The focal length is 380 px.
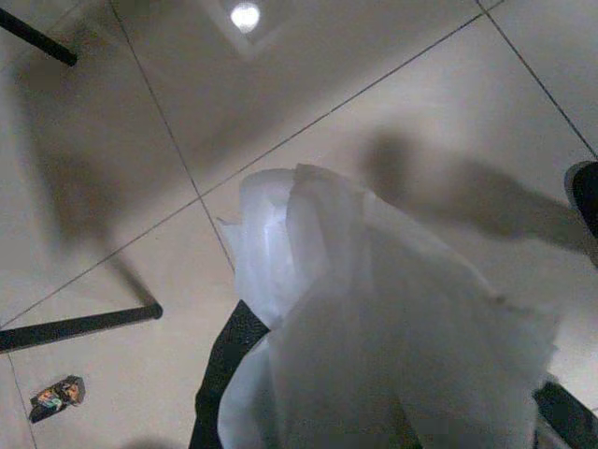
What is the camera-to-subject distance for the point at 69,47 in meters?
0.827

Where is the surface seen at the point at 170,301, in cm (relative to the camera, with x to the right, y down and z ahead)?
(-23.6, 14.3, 67.9)

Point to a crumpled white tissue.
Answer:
(373, 327)

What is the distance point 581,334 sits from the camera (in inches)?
19.45

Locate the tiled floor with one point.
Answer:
[111,188]

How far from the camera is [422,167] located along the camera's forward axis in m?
0.569

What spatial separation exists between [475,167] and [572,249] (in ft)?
0.554

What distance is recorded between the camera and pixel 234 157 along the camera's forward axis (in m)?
0.664

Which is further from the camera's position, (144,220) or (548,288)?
(144,220)

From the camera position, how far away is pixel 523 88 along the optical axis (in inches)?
21.12

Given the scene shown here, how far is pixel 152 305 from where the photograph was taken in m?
0.672

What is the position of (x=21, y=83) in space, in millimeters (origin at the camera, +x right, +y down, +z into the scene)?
(-646, -322, 865)

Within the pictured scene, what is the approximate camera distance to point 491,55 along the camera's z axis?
551 millimetres

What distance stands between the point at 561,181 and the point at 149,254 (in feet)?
2.239

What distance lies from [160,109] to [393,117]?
0.448m

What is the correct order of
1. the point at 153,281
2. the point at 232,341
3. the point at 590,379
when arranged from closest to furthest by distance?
the point at 232,341 → the point at 590,379 → the point at 153,281

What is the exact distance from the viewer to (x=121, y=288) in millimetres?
712

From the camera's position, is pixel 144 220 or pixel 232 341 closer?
pixel 232 341

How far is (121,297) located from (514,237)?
0.682 m
